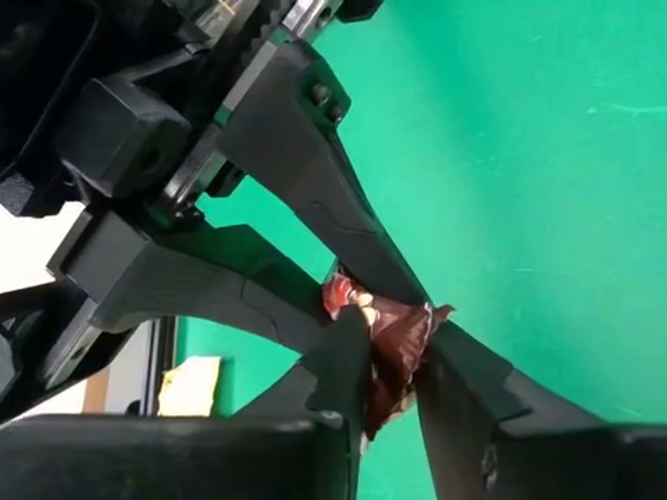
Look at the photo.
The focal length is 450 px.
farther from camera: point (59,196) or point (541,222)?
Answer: point (541,222)
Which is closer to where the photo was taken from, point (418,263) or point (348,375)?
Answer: point (348,375)
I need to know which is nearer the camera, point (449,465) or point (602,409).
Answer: point (449,465)
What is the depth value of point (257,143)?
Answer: about 0.103 meters
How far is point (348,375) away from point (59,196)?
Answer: about 0.090 meters
